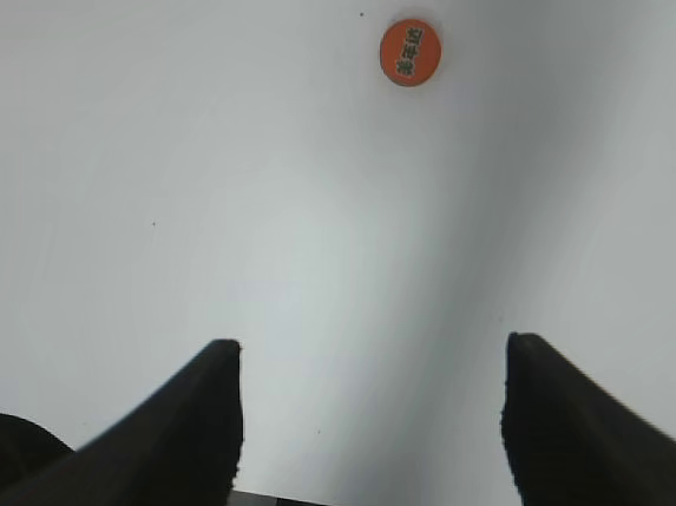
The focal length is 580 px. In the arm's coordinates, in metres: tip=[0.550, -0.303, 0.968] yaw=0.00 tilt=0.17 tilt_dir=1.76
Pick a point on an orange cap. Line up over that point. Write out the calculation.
Orange cap: pixel (409, 47)
Going straight down, the gripper lands at: (380, 220)
Gap right in the picture ≈ 0.013 m
Gap up in the picture ≈ 0.081 m
Picture right, in the arm's axes = (cos(yaw), sin(yaw)) = (cos(0.00), sin(0.00)) = (1.000, 0.000)
Picture up, in the arm's axes = (-sin(yaw), cos(yaw)) = (0.000, 1.000)
Move = gap right * picture right + gap up * picture up = 0.013 * (1.000, 0.000) + 0.081 * (0.000, 1.000) = (0.013, 0.081) m
Goal = tip + move = (0.550, -0.303) + (0.013, 0.081) = (0.563, -0.222) m
Length of the move = sqrt(0.013^2 + 0.081^2) = 0.082 m
Lined up before moving (within 0.02 m)? 0.082 >= 0.02, so no
